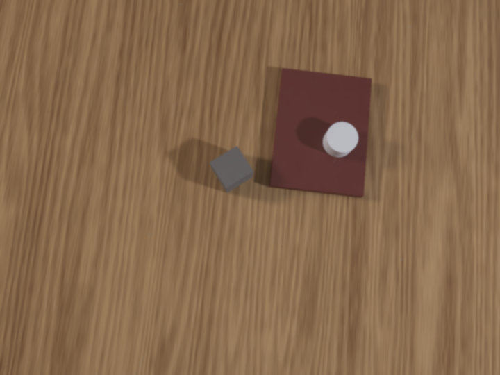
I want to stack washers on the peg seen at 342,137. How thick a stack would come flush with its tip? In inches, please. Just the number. 1.0
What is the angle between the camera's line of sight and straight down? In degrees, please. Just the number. 9
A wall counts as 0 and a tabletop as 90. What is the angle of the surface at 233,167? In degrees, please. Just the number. 90
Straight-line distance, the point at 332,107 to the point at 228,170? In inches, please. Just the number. 6.7
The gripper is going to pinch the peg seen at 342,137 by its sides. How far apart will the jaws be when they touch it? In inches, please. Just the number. 1.6
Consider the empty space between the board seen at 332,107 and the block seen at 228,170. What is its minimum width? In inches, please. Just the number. 0.9
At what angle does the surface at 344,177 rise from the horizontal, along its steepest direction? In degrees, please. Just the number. 0
